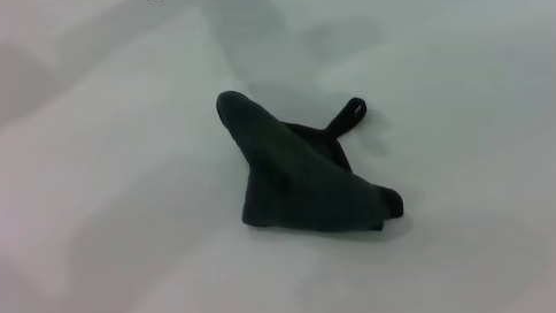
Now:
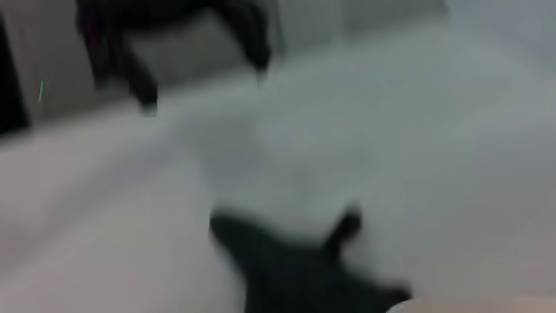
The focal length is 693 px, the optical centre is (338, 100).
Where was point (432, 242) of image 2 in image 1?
[426, 149]
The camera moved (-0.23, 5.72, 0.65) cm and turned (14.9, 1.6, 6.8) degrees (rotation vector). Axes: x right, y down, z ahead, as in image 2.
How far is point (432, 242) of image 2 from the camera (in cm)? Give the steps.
In image 1: (426, 149)
Lens distortion: small
Without the rotation = (426, 149) rotated by (-14.9, -1.6, -6.8) degrees = (427, 326)
Parallax in y = 326 - 242 = 84 px
Pixels from centre = 326 - 100 = 226 px
Depth = (focal length * move down - pixels from centre * move ahead) / parallax = (693 * 5.72 - 226 * 0.65) / 84 = (3963.96 - 146.9) / 84 = 3817.06 / 84 = 45.4 cm
